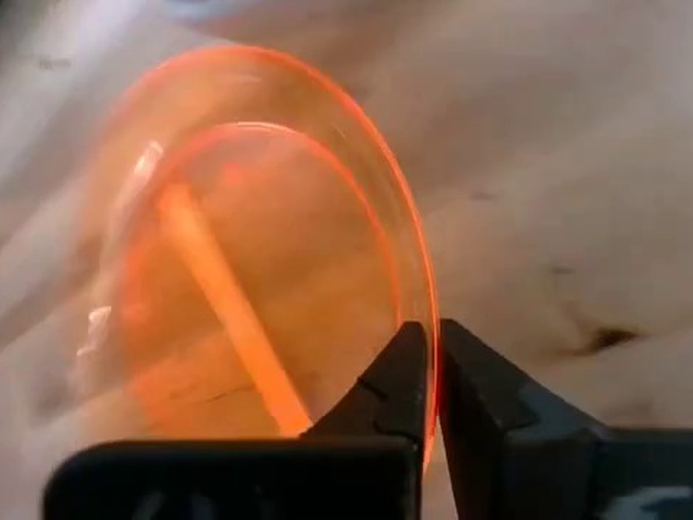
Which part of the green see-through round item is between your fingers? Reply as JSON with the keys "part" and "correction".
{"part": "rim", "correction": "The see-through round item is orange, not green."}
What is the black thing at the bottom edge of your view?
Your gripper.
For the spot at pixel (451, 91) and the orange plate seen at (262, 260), whose distance to the camera is larger?
Probably the orange plate seen at (262, 260).
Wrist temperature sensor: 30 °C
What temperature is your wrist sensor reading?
30 °C
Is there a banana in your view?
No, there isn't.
